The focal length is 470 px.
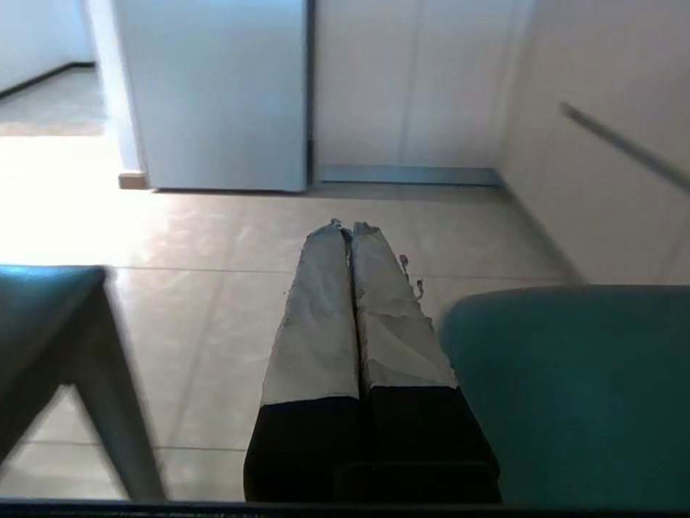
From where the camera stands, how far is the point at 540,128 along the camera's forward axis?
1292 millimetres

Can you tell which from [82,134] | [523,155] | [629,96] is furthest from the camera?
[82,134]

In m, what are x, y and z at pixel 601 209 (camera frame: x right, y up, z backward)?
(0.529, 0.102, -1.014)

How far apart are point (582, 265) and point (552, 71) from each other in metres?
0.533

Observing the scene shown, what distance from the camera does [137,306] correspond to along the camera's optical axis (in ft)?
3.785

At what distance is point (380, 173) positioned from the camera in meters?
1.880

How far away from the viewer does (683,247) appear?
813 millimetres

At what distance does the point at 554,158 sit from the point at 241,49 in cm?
99.6

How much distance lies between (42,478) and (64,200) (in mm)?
1117

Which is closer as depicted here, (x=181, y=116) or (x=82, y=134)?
(x=181, y=116)

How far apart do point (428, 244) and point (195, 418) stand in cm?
94.3

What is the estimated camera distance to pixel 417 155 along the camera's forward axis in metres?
1.860

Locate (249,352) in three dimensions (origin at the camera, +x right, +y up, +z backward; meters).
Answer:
(-0.222, -0.217, -1.060)

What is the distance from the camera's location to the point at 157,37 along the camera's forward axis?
4.710 feet

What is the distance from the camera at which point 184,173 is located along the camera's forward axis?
5.537ft

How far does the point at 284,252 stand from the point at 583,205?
2.636 ft

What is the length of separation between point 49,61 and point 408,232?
9.206 feet

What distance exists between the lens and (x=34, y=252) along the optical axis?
51.07 inches

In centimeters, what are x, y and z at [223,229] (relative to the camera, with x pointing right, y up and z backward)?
(-40.3, 9.8, -151.5)

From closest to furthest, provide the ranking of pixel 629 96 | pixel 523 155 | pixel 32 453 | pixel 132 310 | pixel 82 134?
1. pixel 32 453
2. pixel 629 96
3. pixel 132 310
4. pixel 523 155
5. pixel 82 134

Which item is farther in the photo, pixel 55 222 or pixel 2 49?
pixel 2 49

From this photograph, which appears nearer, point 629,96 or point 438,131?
point 629,96

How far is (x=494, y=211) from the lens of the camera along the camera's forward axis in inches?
69.61
